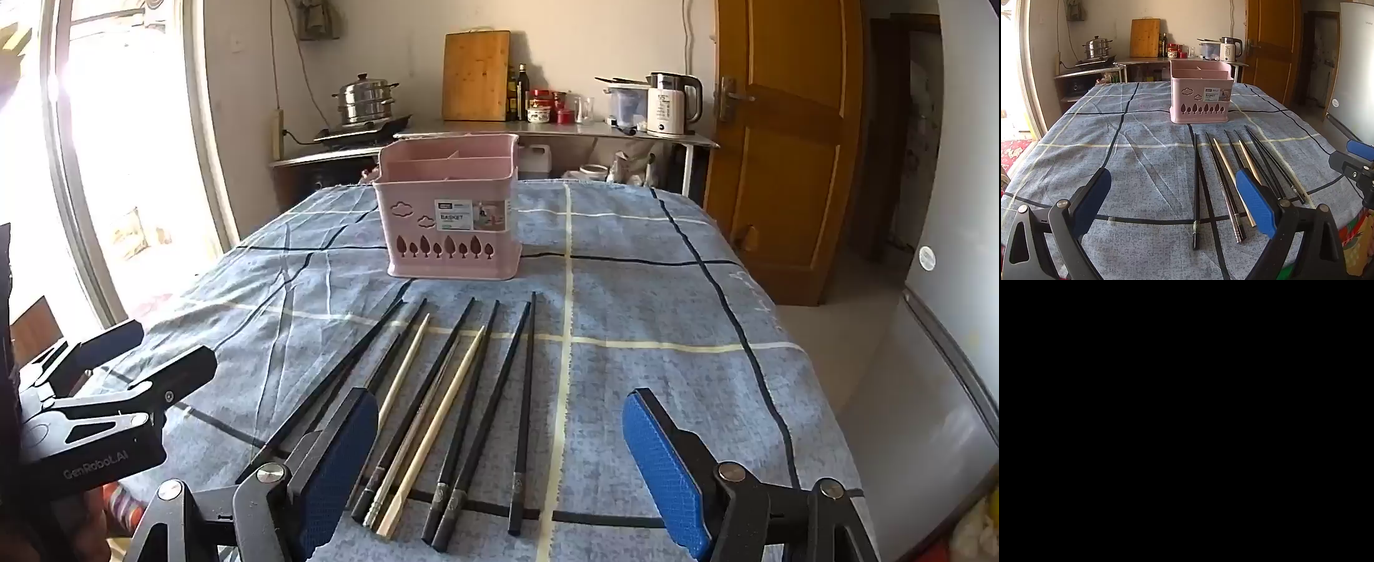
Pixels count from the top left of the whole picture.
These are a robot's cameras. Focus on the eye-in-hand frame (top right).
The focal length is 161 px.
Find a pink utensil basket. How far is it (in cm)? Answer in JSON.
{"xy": [1200, 93], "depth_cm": 35.8}
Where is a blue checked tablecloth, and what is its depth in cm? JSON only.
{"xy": [1097, 150], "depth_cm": 28.6}
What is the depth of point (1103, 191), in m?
0.089
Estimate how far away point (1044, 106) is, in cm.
108.7
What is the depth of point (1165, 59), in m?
1.451
